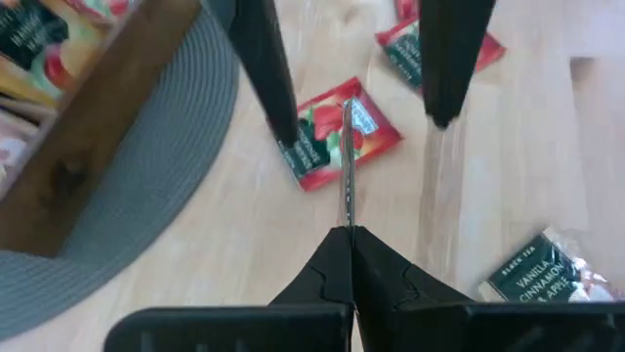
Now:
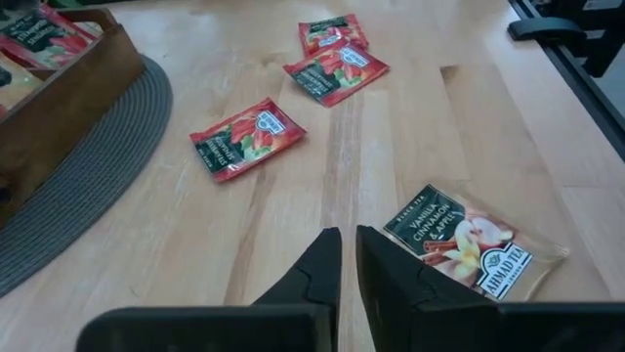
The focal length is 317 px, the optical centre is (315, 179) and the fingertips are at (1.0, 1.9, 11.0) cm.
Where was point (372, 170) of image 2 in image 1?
[475, 199]
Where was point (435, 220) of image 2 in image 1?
[546, 282]
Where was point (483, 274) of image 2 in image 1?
out of view
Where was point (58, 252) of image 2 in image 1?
[144, 247]
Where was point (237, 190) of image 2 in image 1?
[324, 202]
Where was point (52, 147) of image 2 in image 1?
[116, 121]
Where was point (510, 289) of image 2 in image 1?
out of view
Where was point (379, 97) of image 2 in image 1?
[489, 94]
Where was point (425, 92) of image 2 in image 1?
[547, 95]
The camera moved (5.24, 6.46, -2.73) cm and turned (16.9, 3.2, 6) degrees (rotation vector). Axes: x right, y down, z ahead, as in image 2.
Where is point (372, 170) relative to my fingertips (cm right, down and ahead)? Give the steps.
In image 1: (475, 199)
Lens distortion: small
Without the rotation = (475, 199) rotated by (-16.9, -3.2, -6) degrees = (468, 278)
Shift in y = 278 - 170 = 108 px
Pixels from centre = 278 - 179 = 99 px
Depth = (focal length * move down - pixels from centre * move ahead) / shift = (317 * 6.46 - 99 * (-2.73)) / 108 = (2047.82 - (-270.27)) / 108 = 2318.09 / 108 = 21.5 cm
Right of the camera = (x - centre x) * depth / focal length = (372 - 315) * 21.5 / 317 = 3.9 cm
Down from the camera = (y - centre y) * depth / focal length = (170 - 179) * 21.5 / 317 = -0.6 cm
Offset = (right, down, depth) - fingertips = (3.9, -0.6, 21.5) - (1.0, 1.9, 11.0) = (2.9, -2.5, 10.5) cm
Between the fingers? no
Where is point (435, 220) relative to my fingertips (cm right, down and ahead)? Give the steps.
In image 1: (546, 282)
Lens distortion: small
Without the rotation = (546, 282) rotated by (-16.9, -3.2, -6) degrees = (565, 364)
Shift in y = 364 - 220 = 144 px
Pixels from centre = 364 - 179 = 185 px
Depth = (focal length * move down - pixels from centre * move ahead) / shift = (317 * 6.46 - 185 * (-2.73)) / 144 = (2047.82 - (-505.05)) / 144 = 2552.87 / 144 = 17.7 cm
Right of the camera = (x - centre x) * depth / focal length = (435 - 315) * 17.7 / 317 = 6.7 cm
Down from the camera = (y - centre y) * depth / focal length = (220 - 179) * 17.7 / 317 = 2.3 cm
Offset = (right, down, depth) - fingertips = (6.7, 2.3, 17.7) - (1.0, 1.9, 11.0) = (5.7, 0.4, 6.7) cm
Between the fingers? no
